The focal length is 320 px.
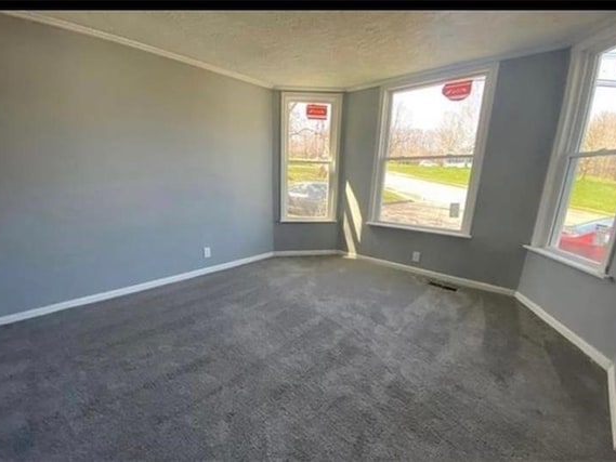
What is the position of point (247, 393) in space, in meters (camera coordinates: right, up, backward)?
(-0.34, -0.90, -1.76)

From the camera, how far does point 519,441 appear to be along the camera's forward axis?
4.97 feet

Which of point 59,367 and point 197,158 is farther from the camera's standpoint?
point 197,158

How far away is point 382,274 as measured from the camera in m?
3.72

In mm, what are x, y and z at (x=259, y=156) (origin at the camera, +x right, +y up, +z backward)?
(-606, 926, -3950)

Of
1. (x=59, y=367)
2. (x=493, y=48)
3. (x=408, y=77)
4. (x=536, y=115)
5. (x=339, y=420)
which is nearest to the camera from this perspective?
(x=339, y=420)

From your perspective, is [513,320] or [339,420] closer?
[339,420]

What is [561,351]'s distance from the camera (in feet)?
7.49

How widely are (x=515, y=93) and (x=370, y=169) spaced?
1613 mm

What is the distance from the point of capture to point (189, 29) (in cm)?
215

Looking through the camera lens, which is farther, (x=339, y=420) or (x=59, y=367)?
(x=59, y=367)

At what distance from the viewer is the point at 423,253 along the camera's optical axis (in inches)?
148

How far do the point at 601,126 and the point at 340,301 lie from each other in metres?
2.45

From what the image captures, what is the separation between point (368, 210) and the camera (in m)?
4.12

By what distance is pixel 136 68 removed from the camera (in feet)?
8.98

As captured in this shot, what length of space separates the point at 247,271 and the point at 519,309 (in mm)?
2738

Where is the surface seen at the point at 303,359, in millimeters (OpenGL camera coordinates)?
(-29, -837, -2076)

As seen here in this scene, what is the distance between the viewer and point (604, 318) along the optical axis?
2155 millimetres

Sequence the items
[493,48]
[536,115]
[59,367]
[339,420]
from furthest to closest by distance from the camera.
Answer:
[536,115], [493,48], [59,367], [339,420]

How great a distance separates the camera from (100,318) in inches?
99.1

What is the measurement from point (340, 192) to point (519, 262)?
2.18 m

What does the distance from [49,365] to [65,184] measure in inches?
53.9

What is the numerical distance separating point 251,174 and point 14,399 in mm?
2885
